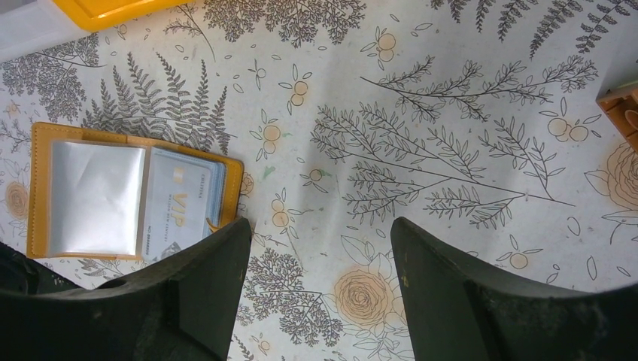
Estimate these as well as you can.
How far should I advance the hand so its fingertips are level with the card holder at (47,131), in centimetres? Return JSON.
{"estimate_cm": 8.6}
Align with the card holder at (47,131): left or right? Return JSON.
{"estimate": "left"}
